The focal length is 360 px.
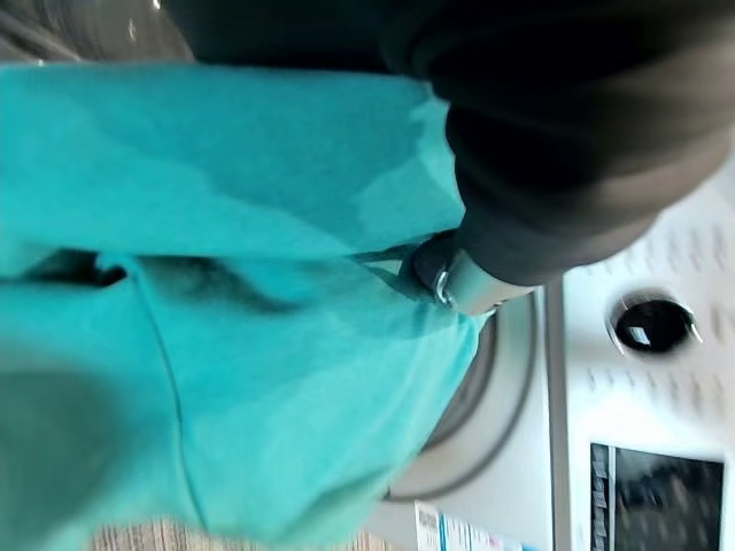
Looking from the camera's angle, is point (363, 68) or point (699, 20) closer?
point (699, 20)

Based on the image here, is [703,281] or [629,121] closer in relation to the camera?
[629,121]

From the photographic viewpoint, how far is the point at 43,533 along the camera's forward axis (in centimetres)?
14.3

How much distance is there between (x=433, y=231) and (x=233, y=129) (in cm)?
6.9

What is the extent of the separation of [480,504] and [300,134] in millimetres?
350

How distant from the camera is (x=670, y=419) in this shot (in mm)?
247

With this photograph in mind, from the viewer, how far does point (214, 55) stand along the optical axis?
7.5 centimetres

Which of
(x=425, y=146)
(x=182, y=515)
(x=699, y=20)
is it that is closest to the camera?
(x=699, y=20)

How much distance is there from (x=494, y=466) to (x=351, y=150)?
12.17 inches

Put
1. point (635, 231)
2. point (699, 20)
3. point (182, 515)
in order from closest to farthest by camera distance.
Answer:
point (699, 20)
point (635, 231)
point (182, 515)

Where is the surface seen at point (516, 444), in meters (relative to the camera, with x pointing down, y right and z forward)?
(0.128, 0.121, 0.305)

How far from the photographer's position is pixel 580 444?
278 millimetres

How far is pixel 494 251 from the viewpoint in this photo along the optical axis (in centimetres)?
8.1

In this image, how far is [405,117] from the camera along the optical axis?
0.094 metres

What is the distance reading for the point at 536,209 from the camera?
60mm

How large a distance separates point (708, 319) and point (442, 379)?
19.9cm

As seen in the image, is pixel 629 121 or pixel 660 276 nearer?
pixel 629 121

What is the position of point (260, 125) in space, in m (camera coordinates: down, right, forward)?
(-0.050, -0.034, 0.106)

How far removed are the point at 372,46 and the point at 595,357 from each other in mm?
278

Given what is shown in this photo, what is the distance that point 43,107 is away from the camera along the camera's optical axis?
0.104m

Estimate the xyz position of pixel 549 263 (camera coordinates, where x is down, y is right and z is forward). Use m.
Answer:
(-0.007, 0.037, 0.075)

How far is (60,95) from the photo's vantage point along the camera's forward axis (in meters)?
0.102

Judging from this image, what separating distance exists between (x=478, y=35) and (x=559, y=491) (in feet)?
1.117
